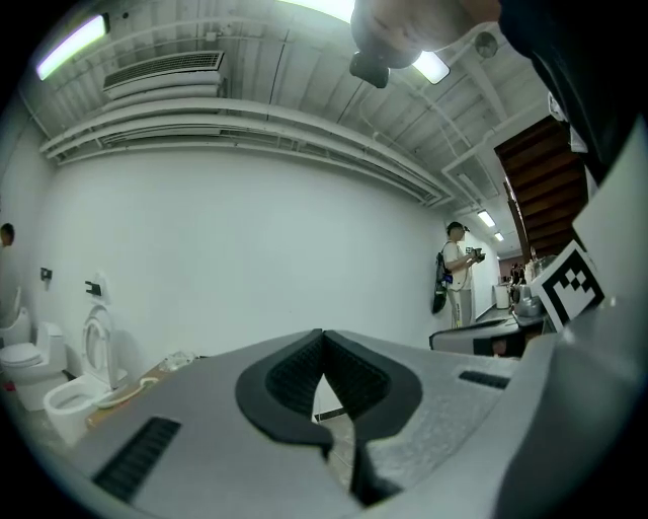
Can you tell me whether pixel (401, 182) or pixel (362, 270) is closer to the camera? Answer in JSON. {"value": "pixel (362, 270)"}
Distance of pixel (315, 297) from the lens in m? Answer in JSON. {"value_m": 1.26}
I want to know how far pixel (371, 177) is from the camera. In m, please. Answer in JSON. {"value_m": 1.96}
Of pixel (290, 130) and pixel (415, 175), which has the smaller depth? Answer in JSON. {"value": "pixel (290, 130)"}
